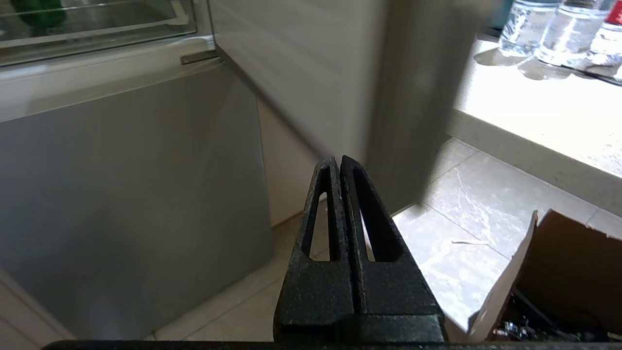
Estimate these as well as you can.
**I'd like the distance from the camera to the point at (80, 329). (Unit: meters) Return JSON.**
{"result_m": 0.792}

